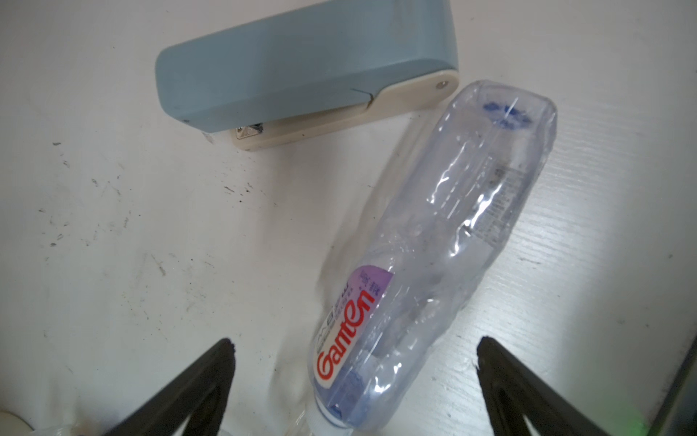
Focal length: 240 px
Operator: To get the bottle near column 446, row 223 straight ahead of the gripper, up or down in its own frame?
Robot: up
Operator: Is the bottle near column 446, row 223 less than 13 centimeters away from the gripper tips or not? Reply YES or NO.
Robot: YES
